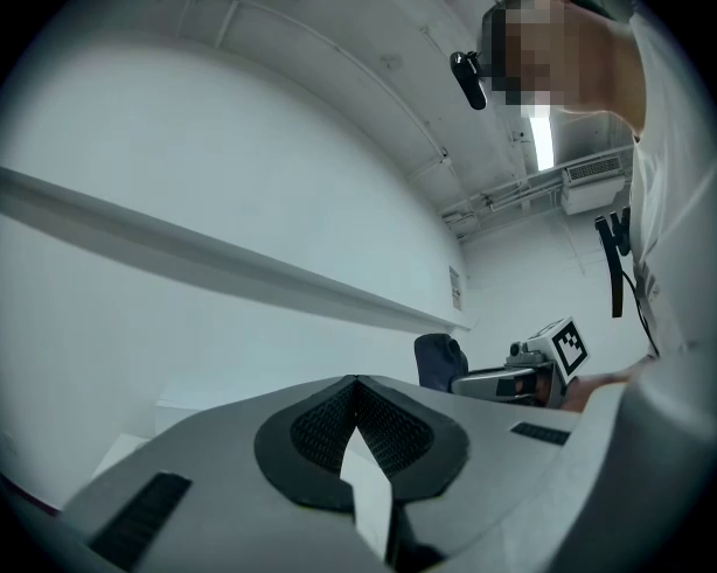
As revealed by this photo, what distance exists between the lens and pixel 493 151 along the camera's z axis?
1579 millimetres

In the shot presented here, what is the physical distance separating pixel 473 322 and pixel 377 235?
2376mm

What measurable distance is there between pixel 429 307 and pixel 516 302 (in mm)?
1859

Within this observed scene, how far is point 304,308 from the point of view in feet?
2.932

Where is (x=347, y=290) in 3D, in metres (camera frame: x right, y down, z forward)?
(-0.063, 0.020, 0.997)

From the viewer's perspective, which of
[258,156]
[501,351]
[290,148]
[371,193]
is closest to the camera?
[258,156]

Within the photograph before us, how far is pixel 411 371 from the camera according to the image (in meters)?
1.413

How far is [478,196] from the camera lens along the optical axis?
75.68 inches

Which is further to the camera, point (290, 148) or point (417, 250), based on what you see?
point (417, 250)

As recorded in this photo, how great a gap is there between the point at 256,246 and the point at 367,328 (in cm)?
83.9

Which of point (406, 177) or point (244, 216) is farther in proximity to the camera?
point (406, 177)

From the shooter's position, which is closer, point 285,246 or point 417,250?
point 285,246

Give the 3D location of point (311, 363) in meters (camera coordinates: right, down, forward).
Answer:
(-0.242, 0.397, 0.843)

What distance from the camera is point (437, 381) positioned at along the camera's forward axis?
0.190m

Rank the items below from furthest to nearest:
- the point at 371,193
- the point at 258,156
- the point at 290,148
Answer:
the point at 371,193 → the point at 290,148 → the point at 258,156

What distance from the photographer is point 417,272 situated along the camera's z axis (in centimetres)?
150.5

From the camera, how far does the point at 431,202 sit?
7.702ft

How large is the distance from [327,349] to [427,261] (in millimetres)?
1325

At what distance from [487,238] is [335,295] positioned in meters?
3.061

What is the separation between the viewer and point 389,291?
1156 mm

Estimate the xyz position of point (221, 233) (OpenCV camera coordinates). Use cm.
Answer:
(-50.5, -19.7, 53.9)

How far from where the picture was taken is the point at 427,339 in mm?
211

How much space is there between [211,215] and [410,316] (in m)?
1.564
